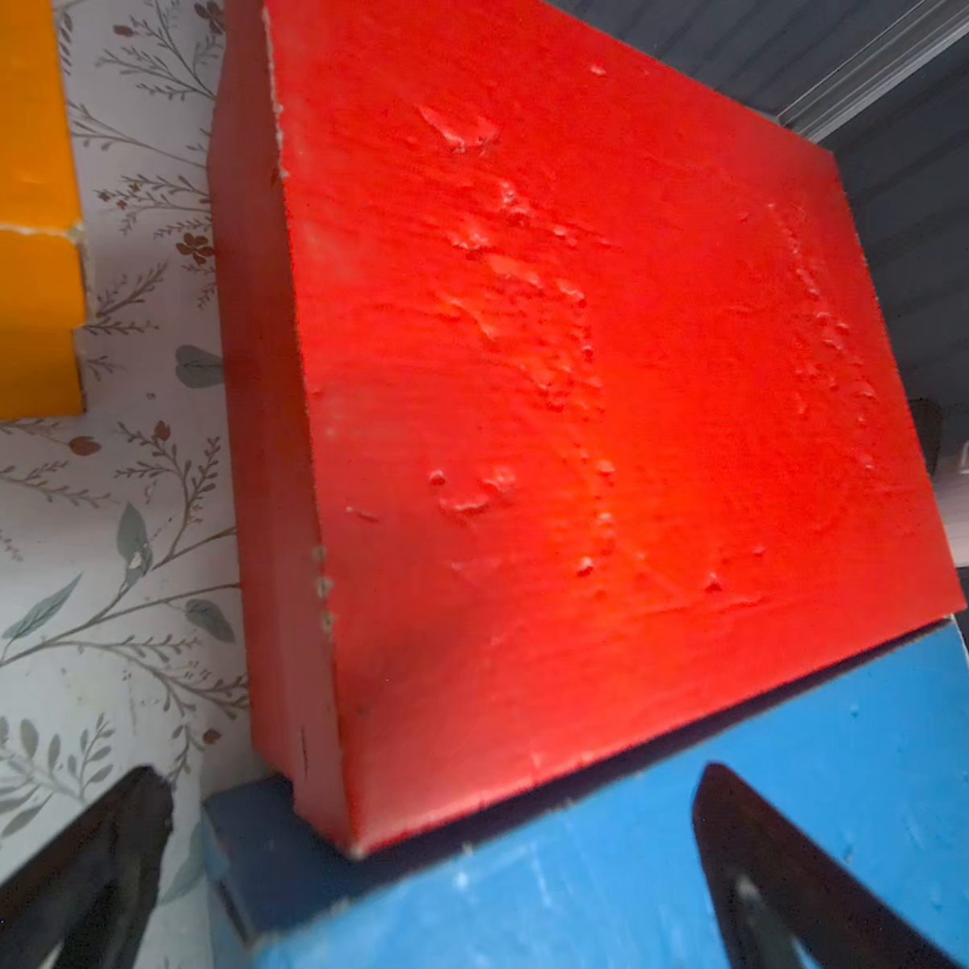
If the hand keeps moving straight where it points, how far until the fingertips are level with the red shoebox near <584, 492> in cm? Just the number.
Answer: 8.2
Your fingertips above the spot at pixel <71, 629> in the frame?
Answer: no
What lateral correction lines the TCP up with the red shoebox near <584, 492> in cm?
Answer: 4.8 to the right
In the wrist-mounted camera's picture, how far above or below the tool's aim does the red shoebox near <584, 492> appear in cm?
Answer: 1.2 up
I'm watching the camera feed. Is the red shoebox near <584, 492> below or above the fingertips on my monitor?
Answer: above
